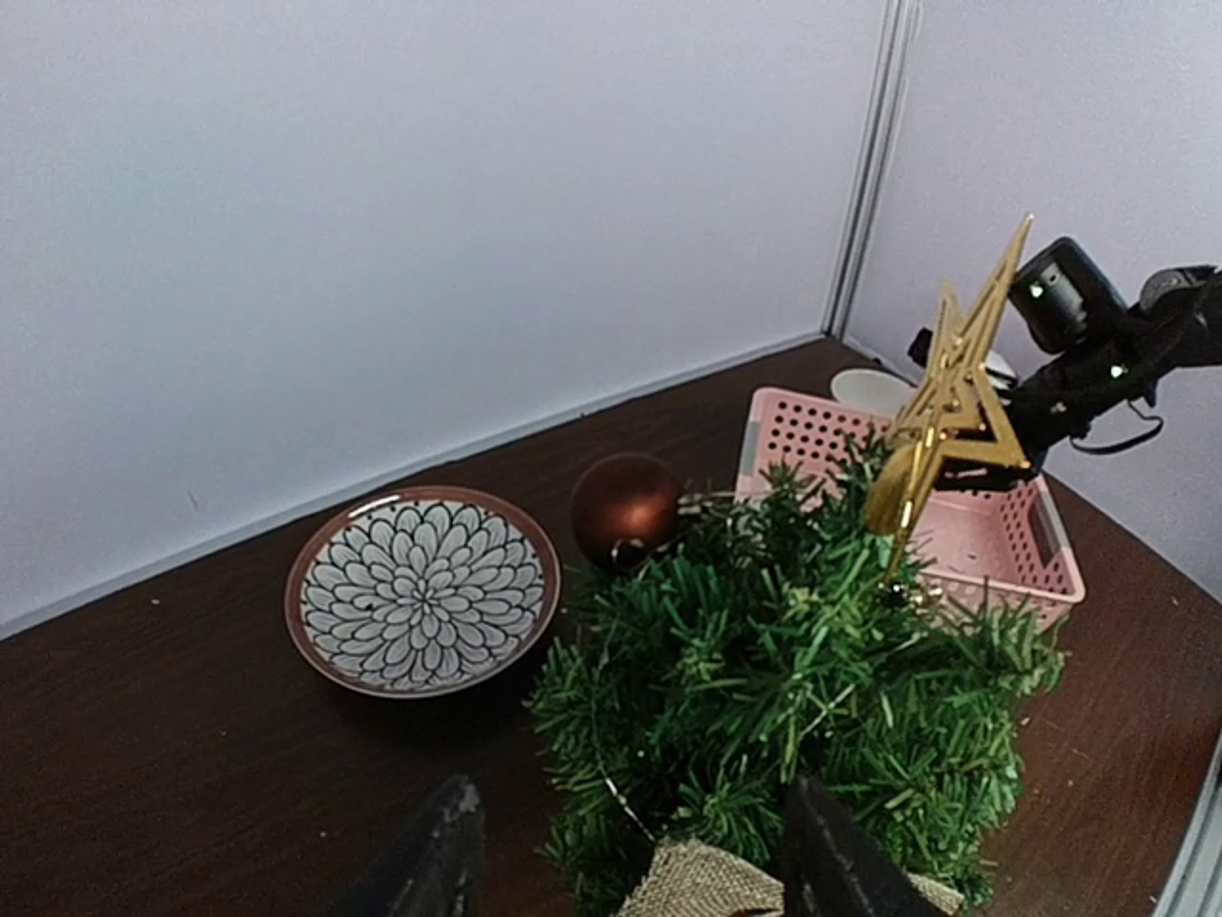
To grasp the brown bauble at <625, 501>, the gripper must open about 4 centimeters.
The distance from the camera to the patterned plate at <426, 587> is 48 centimeters.
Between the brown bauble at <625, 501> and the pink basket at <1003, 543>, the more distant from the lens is the pink basket.
